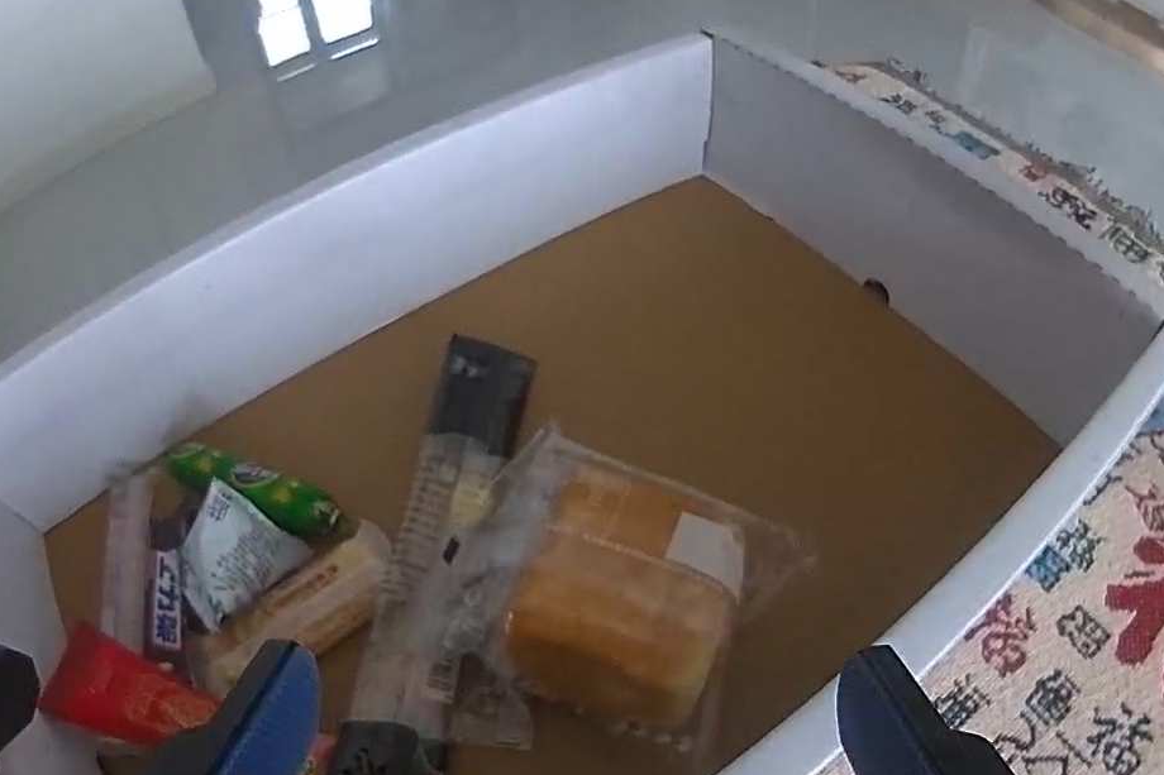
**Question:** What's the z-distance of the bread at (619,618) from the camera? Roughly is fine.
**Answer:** The camera is 24 centimeters from the bread at (619,618).

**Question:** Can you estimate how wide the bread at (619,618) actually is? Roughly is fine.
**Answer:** About 7 centimeters, judging by the image.

